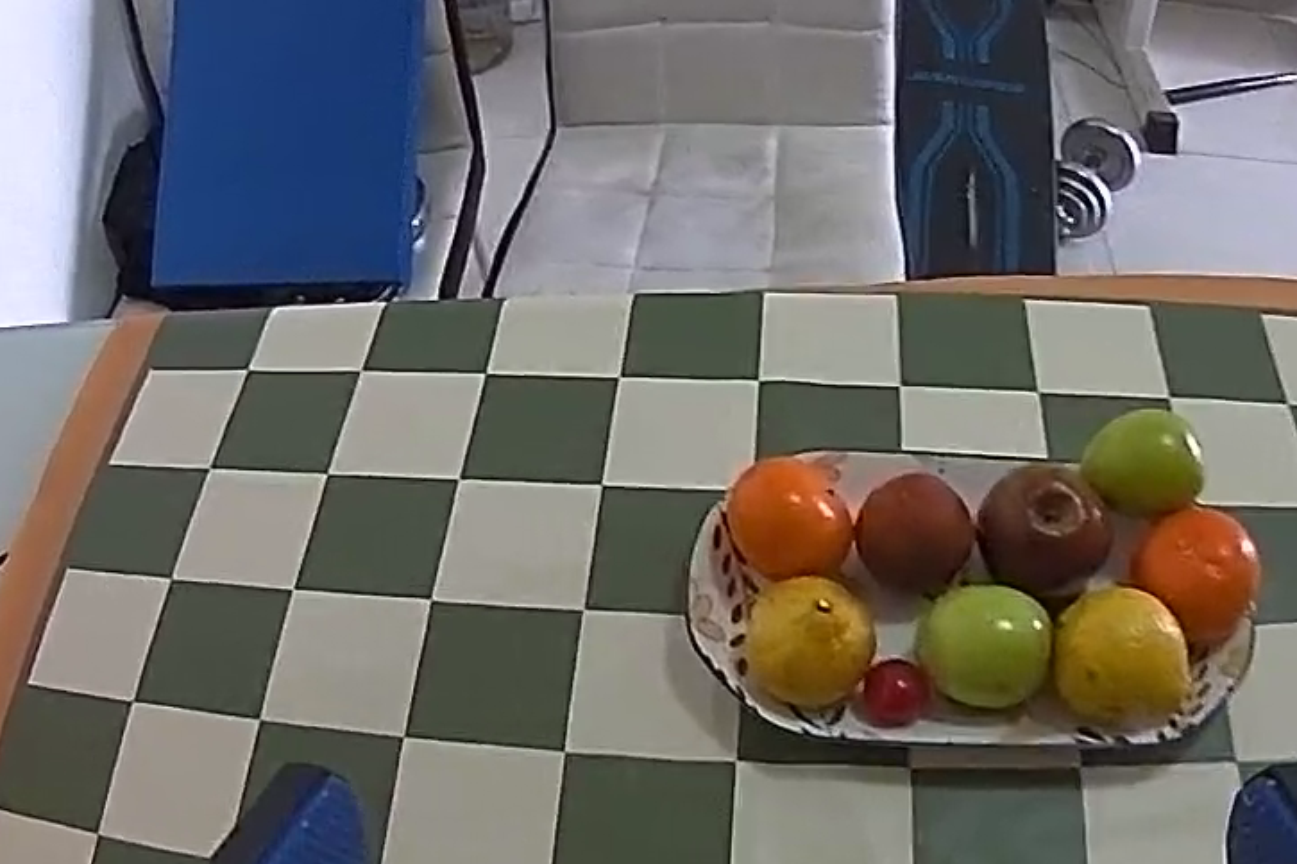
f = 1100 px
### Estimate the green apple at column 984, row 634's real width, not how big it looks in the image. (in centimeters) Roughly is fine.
6

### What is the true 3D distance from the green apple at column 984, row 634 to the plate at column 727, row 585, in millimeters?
127

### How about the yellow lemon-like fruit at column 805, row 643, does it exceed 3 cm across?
Yes.

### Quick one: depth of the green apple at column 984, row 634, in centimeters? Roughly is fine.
47

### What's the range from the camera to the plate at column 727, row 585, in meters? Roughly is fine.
0.52

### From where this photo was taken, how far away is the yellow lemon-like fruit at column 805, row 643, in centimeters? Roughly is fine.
46

